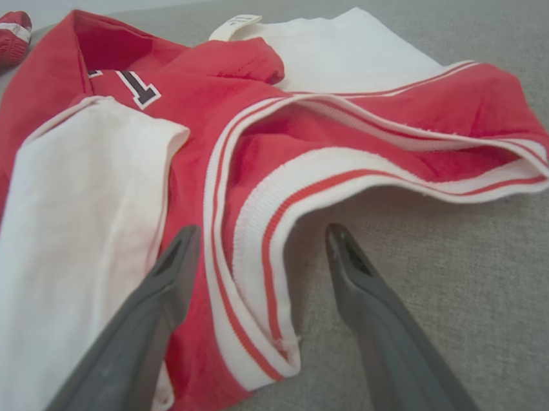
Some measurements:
1. What's the camera's distance to the spot at pixel (68, 117) (centimeters)?
13.3
2. Straight-line distance, the spot at pixel (515, 297) to the spot at pixel (540, 98) (centimeters)?
10.4
3. What distance separates the spot at pixel (97, 118) from the camera (centimeters)?
13.4
4. Verify: the spot at pixel (515, 297) has smaller depth from the camera than the spot at pixel (147, 84). Answer yes or no.
Yes
5. Please report the distance between the lens and the spot at pixel (529, 225). (in centimeters)
11.4
